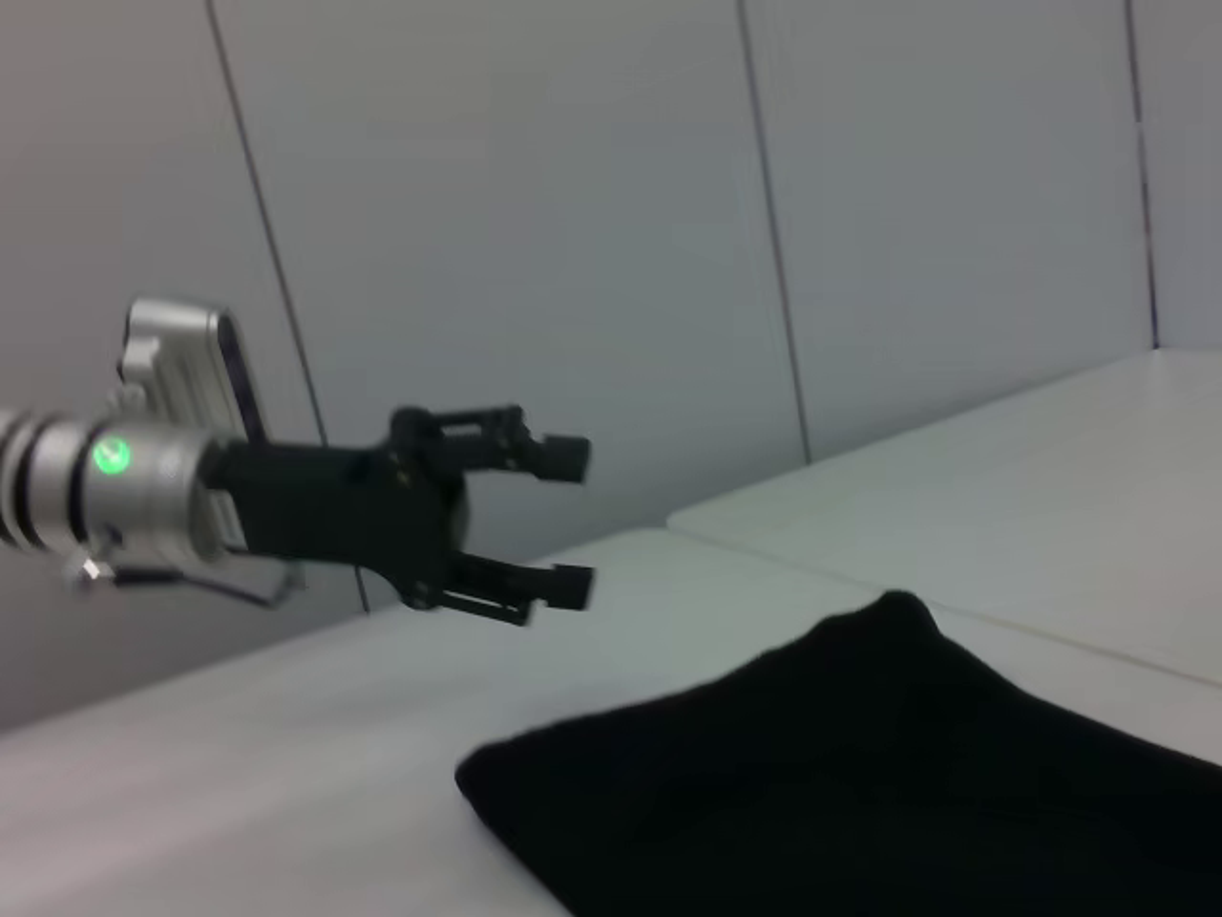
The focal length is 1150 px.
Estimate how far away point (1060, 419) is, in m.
0.970
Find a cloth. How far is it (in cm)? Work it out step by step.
Pixel: (863, 772)
Opposite edges: (474, 754), (1177, 754)
Span in pixels = 1177 - 474 = 703 px
Actual span ≈ 28.9 cm
Distance from the camera = focal length × actual span / span in pixels = 1150 × 28.9 / 703 = 47.3 cm
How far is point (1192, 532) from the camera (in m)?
0.666
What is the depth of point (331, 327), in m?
0.852
